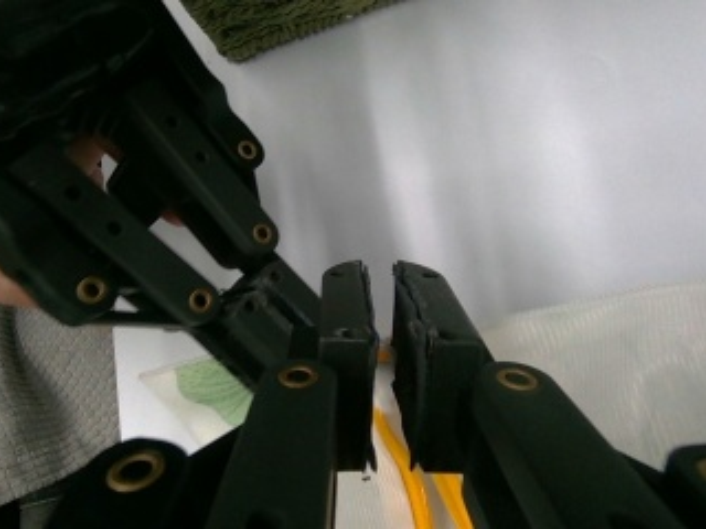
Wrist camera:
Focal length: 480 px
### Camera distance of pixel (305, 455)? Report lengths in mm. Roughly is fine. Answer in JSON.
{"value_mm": 54}

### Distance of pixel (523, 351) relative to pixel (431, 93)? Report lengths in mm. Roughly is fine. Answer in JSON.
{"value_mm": 102}

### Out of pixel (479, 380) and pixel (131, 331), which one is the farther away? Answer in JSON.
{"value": "pixel (131, 331)"}

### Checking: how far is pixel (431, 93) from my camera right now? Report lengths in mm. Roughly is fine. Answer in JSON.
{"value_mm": 187}

